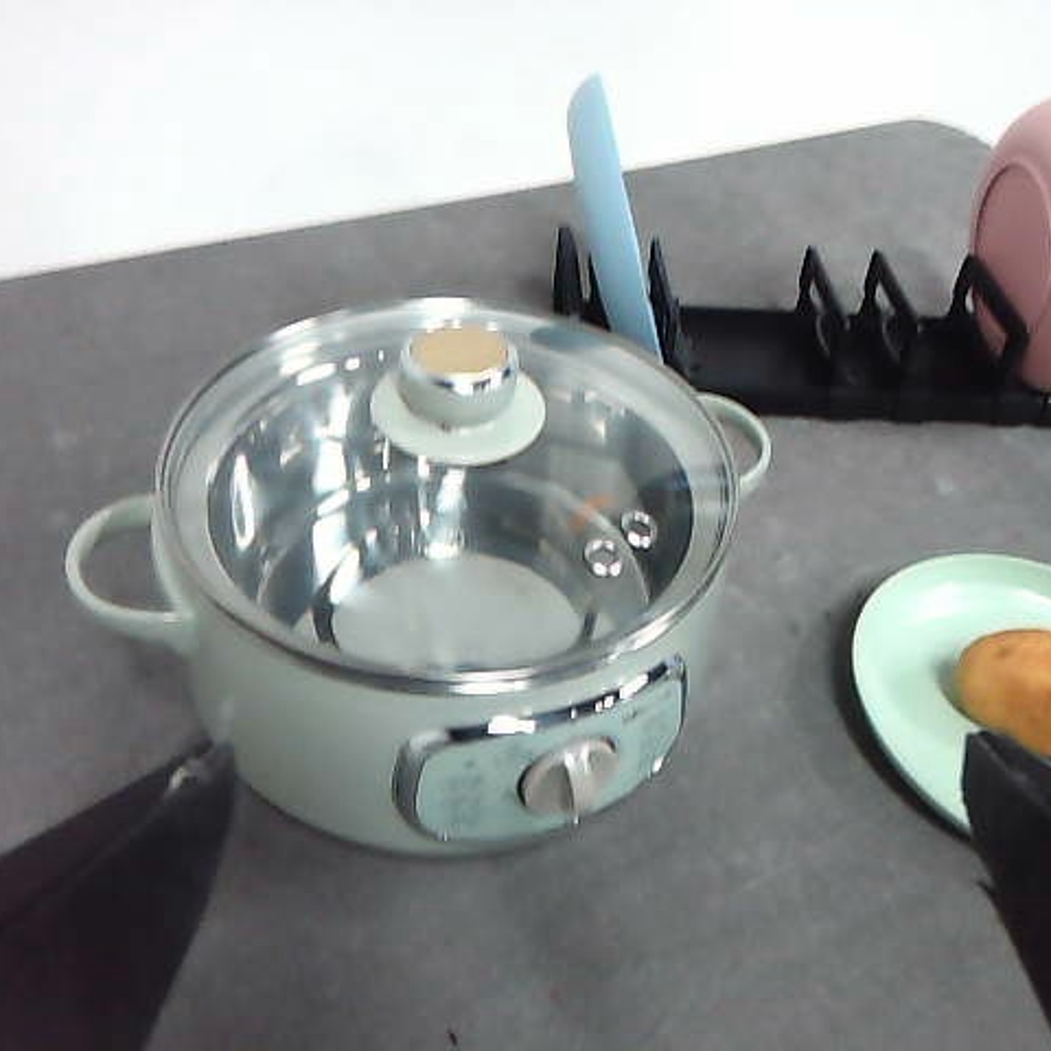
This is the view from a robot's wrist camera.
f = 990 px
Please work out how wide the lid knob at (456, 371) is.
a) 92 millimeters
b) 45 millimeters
b)
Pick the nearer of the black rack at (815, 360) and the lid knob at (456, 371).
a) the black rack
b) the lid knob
b)
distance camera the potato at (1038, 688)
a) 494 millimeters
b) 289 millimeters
a)
